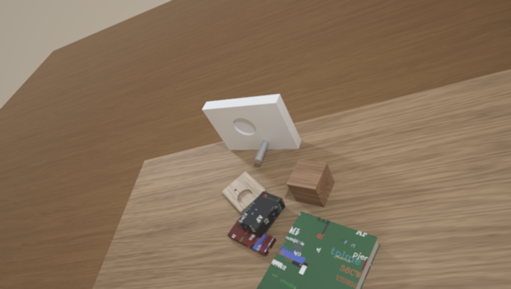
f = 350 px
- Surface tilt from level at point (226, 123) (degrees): 90
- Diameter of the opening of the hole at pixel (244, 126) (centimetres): 5
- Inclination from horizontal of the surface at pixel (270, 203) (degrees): 9
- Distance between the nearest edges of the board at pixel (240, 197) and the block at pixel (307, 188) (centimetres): 6
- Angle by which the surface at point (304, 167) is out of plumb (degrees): 90
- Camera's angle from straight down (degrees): 50
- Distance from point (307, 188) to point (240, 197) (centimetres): 15
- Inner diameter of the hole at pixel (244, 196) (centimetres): 3
